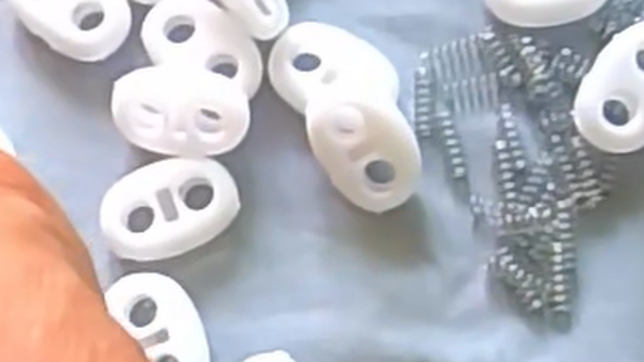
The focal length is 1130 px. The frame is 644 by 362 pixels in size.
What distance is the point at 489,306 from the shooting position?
0.600ft

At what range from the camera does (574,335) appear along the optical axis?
0.181 metres

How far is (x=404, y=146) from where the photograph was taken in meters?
0.181

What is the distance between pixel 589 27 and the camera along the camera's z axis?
0.630ft

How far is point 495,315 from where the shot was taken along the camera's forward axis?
0.182 m

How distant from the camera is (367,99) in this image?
180 millimetres

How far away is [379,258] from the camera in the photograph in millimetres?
186

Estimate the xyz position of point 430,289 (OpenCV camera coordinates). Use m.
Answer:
(0.018, 0.018, 0.184)

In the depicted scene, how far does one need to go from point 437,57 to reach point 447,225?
0.029 m

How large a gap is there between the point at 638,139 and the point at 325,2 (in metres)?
0.058

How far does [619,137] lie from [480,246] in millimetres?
28

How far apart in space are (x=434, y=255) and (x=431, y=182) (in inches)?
0.48

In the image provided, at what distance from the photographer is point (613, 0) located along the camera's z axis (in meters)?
0.192

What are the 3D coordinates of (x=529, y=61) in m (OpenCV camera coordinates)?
(0.035, -0.020, 0.190)

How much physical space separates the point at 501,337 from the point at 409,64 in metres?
0.048

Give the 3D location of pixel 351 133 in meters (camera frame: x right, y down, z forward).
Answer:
(0.005, -0.008, 0.180)

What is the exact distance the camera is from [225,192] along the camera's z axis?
0.603 ft

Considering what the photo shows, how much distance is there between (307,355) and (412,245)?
0.025 m
